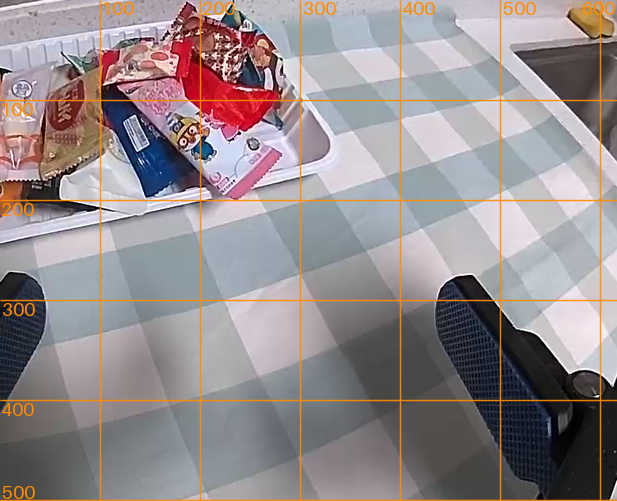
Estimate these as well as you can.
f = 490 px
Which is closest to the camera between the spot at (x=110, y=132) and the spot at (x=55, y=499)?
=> the spot at (x=55, y=499)
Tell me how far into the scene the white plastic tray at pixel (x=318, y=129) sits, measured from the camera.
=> roughly 16.3 inches
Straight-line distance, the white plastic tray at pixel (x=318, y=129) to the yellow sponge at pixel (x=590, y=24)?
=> roughly 34.1 inches
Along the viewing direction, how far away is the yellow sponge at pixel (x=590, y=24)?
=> roughly 34.3 inches
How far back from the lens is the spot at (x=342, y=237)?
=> roughly 15.6 inches
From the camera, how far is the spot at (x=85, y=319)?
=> roughly 11.9 inches
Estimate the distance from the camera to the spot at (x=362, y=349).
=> roughly 13.2 inches
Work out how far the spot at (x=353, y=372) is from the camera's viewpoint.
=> roughly 12.8 inches
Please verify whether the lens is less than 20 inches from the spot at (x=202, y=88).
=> yes
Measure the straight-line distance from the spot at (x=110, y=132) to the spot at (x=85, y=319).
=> roughly 5.2 inches
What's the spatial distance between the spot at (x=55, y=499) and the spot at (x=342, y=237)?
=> roughly 11.2 inches
